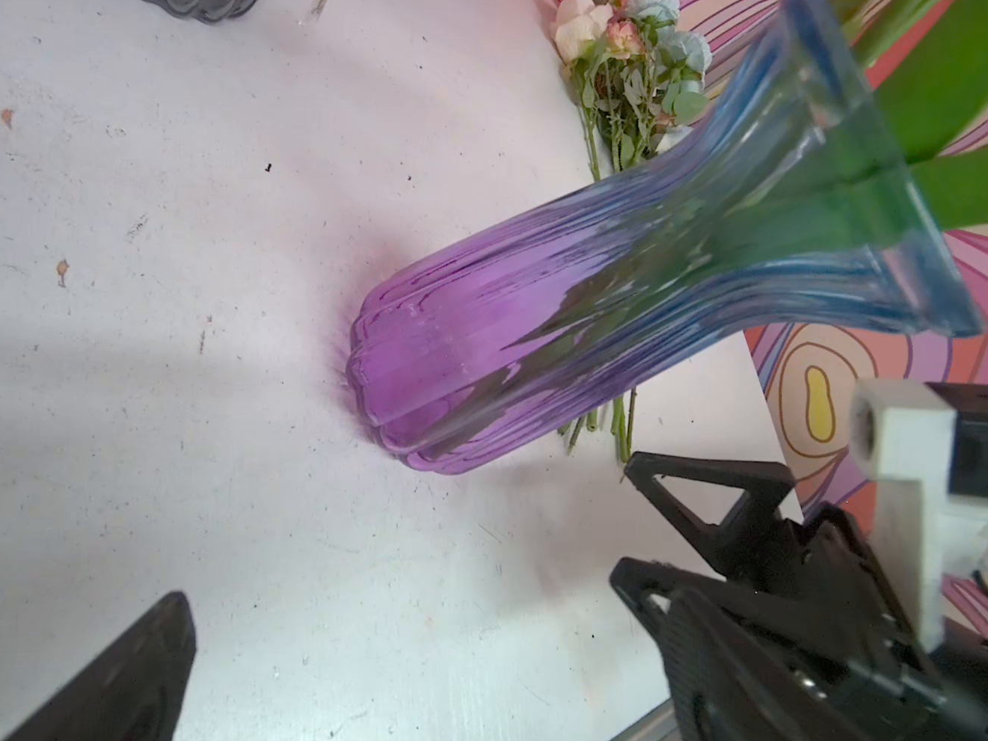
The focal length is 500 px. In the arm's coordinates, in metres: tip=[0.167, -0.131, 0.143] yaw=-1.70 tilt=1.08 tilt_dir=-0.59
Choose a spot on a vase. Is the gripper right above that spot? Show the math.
Vase: at (775, 223)
Going straight down, the gripper lands at: (187, 612)
Offset right in the image ≈ 0.069 m
Offset up in the image ≈ 0.085 m
Image right, in the arm's axes = (cos(yaw), sin(yaw)) = (cos(-1.70), sin(-1.70)) = (-0.129, -0.992)
Image up, in the arm's axes = (-sin(yaw), cos(yaw)) = (0.992, -0.129)
Move = offset right · image right + offset up · image up = 0.069 · (-0.129, -0.992) + 0.085 · (0.992, -0.129) = (0.075, -0.079) m
New position = tip + move = (0.167, -0.131) + (0.075, -0.079) = (0.242, -0.210) m
Length of the move = √(0.075² + (-0.079)²) = 0.109 m
Lined up (within 0.02 m)? 0.109 ≥ 0.02, so no
